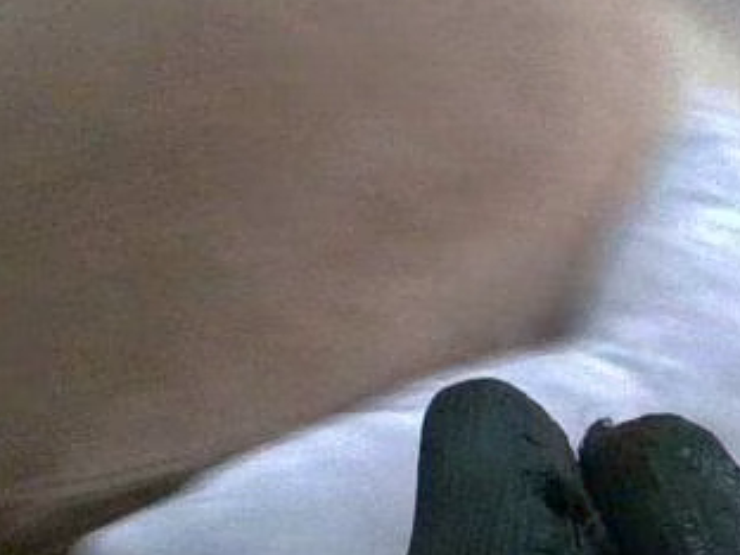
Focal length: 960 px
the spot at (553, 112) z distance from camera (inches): 21
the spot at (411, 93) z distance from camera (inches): 20
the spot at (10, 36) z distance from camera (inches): 20
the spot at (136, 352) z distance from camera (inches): 16
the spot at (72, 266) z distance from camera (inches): 16
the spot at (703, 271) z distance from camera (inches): 21
